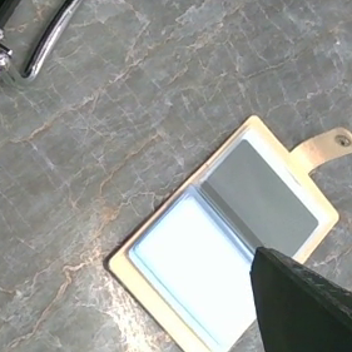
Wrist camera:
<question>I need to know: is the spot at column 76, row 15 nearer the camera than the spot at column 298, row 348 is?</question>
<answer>nope</answer>
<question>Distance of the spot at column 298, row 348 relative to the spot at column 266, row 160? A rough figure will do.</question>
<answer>roughly 12 in</answer>
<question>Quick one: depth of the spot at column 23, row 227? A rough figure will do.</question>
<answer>roughly 13 in</answer>
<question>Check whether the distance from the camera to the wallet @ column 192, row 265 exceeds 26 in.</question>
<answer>nope</answer>
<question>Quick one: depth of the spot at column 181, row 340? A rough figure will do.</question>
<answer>roughly 14 in</answer>
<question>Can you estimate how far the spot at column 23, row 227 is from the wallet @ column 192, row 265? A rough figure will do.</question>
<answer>roughly 5 in</answer>
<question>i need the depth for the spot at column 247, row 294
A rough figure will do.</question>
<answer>roughly 15 in</answer>
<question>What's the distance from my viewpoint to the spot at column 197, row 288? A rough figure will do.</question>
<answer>roughly 14 in</answer>
